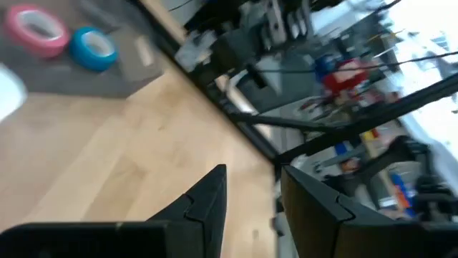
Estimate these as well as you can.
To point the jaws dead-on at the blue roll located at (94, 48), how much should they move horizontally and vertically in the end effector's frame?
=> It's 22.1cm left and 5.5cm up in the gripper's frame.
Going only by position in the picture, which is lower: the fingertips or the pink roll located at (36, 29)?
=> The fingertips are lower in the picture.
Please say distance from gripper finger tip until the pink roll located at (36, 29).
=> Around 35.7cm to the pink roll located at (36, 29).
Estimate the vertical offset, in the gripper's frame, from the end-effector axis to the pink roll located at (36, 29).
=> Move 7.8cm up.
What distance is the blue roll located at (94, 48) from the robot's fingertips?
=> 35.8cm, roughly.
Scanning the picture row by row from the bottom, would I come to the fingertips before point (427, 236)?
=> No.
